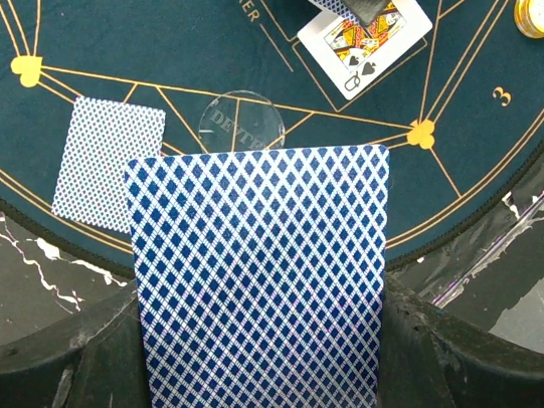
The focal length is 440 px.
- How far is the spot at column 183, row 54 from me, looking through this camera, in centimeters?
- 31.5 cm
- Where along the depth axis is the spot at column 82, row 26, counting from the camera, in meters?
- 0.305 m
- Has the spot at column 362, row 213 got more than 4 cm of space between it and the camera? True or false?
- True
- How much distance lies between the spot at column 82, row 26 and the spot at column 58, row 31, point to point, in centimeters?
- 1.7 cm
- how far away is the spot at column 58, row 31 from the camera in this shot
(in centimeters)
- 30.4 cm
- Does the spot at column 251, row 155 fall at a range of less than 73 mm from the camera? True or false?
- False
